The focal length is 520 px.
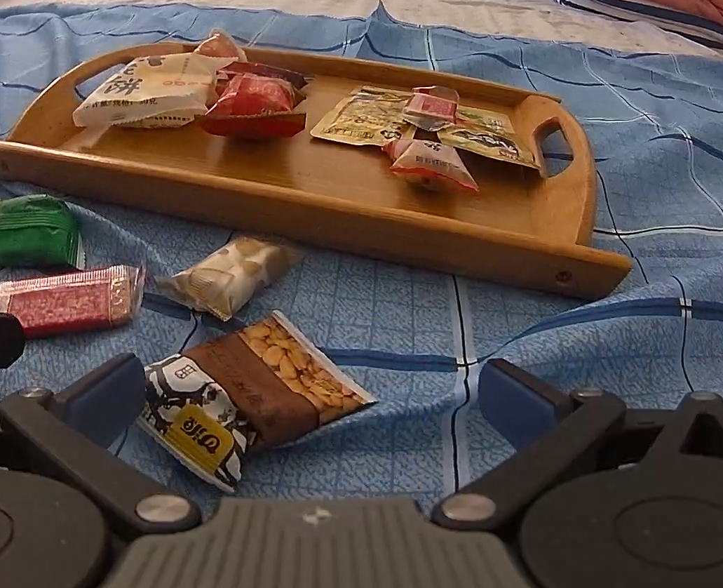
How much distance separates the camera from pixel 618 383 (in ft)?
0.62

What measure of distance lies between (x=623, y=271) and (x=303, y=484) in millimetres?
168

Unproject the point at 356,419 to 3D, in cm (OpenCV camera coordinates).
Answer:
(-0.1, 4.2, 17.2)

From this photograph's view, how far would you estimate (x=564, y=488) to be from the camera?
0.06 metres

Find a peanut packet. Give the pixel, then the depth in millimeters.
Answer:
(254,404), 157 millimeters

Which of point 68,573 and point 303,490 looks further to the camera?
point 303,490

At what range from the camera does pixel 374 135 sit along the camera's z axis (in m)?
0.33

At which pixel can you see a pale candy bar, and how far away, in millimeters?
(228, 273), 201 millimeters

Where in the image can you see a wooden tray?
[295, 199]

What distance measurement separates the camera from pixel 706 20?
98.7 centimetres

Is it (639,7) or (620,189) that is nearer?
(620,189)

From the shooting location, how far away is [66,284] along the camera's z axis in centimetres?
19.5

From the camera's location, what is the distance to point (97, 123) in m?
0.30

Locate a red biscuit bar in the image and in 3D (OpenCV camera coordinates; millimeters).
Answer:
[65,302], at (-119, 6, 189)

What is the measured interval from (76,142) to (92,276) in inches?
6.13

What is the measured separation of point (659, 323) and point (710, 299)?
40 mm

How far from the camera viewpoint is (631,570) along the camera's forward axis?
0.05 metres

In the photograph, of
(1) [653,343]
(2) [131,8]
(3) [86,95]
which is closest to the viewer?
(1) [653,343]

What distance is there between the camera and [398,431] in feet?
0.56

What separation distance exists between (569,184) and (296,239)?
152 mm

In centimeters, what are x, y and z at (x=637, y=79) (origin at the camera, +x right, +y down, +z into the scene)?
(36.7, -26.6, 57.5)

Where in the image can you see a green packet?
(20, 231)
